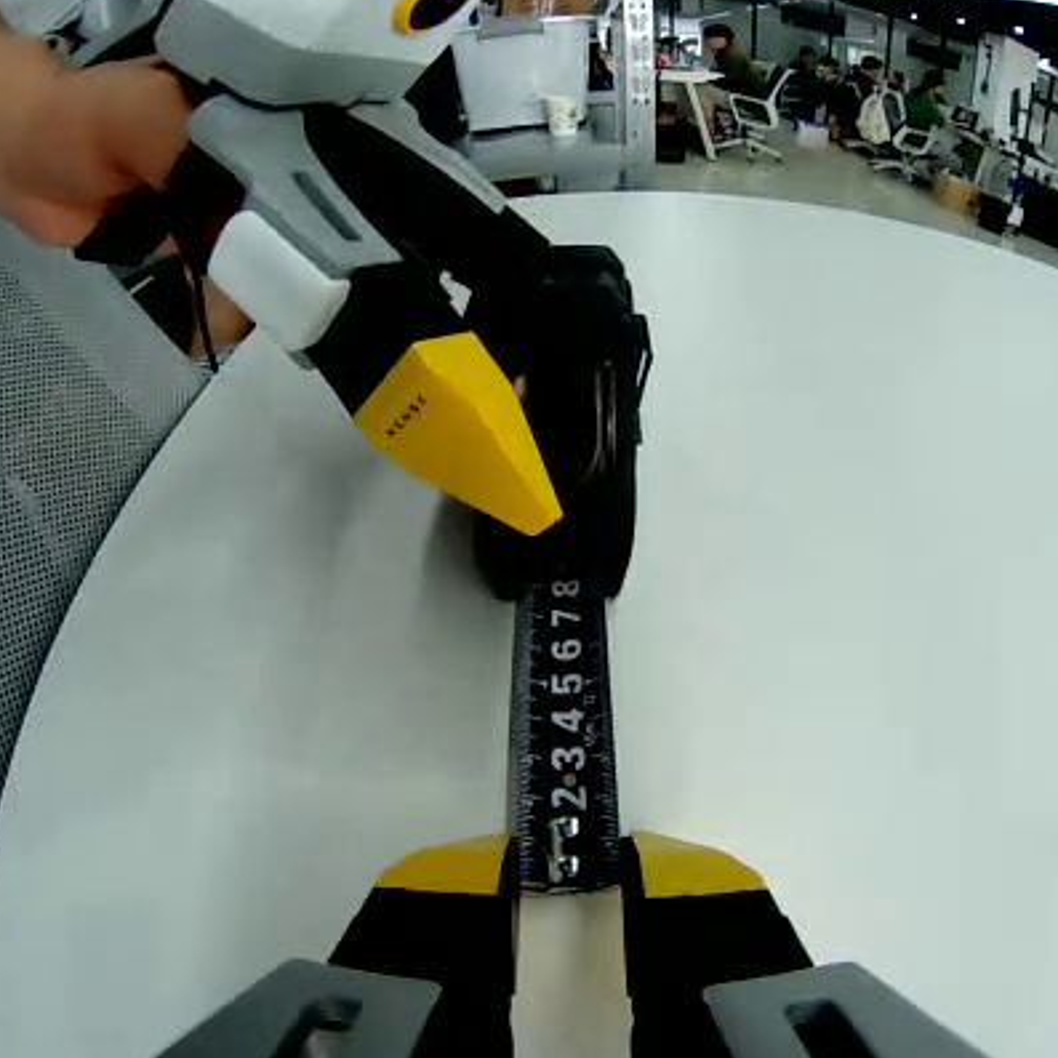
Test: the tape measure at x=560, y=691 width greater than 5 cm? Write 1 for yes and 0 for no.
0

